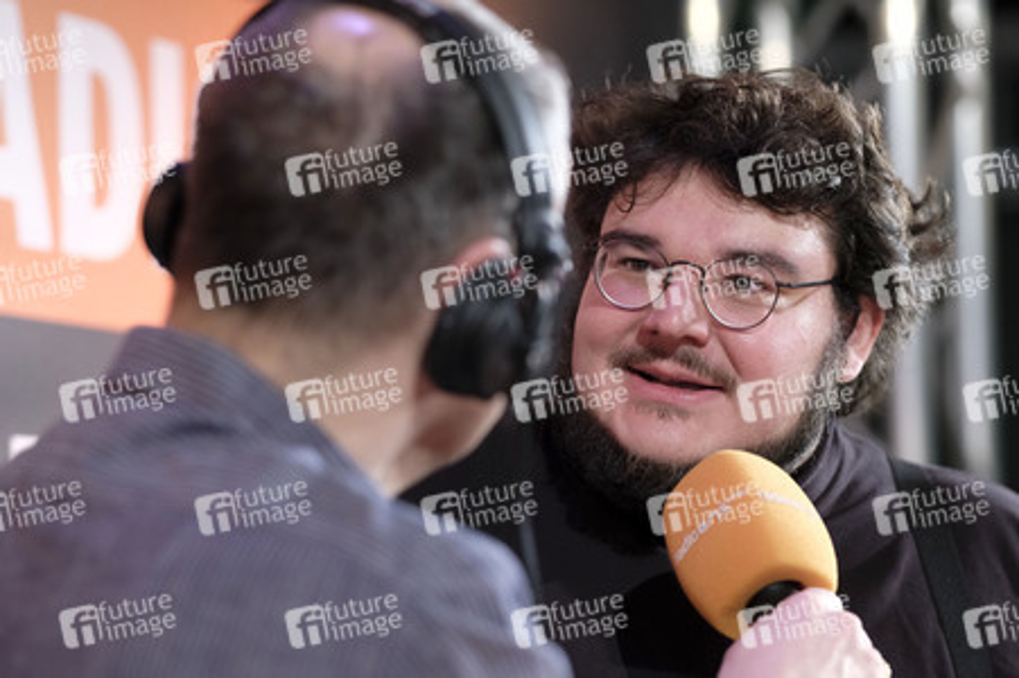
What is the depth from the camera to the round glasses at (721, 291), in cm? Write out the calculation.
Edge pixels: (602, 243), (831, 285)
Actual span parallel to the image plane: about 13.8 cm
Span in pixels = sqrt((831 - 602)^2 + (285 - 243)^2) = 233 px
Focal length: about 3820 px
Depth = focal length * actual span / span in pixels = 3820 * 13.8 / 233 = 226.2 cm
